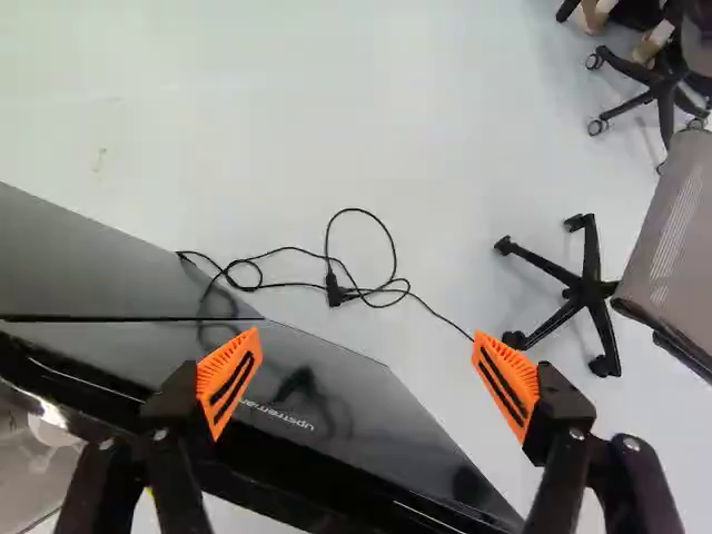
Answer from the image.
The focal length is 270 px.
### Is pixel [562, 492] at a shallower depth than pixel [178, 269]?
Yes.

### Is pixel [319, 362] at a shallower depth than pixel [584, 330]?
Yes.

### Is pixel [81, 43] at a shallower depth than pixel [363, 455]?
No.

